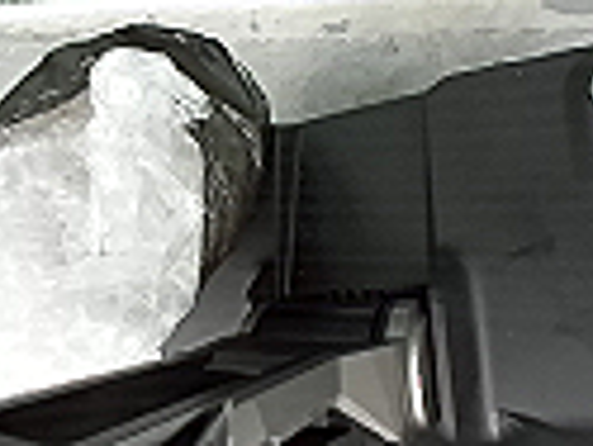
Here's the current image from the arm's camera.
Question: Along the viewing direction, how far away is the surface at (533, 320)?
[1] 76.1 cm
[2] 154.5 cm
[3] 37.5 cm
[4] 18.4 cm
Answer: 3

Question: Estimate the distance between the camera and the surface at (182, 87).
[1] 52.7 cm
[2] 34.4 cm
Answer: 2

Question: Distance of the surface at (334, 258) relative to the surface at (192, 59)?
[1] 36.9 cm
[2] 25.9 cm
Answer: 2

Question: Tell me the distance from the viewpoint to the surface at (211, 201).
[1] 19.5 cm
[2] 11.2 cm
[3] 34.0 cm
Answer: 3

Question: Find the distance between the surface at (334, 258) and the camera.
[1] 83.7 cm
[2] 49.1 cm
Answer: 2

